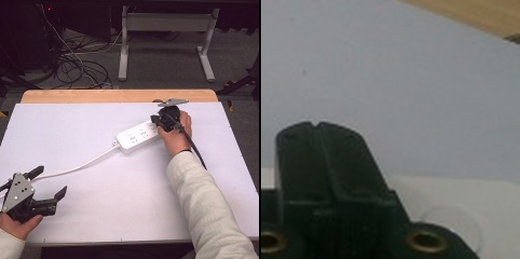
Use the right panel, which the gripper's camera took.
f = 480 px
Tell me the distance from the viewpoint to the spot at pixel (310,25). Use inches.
8.2 in

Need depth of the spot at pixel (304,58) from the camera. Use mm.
196 mm

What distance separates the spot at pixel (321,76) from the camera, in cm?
19.2 cm

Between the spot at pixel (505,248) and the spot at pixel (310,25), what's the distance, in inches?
5.0 in

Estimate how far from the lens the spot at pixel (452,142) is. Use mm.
185 mm

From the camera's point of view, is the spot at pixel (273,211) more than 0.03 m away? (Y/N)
Y

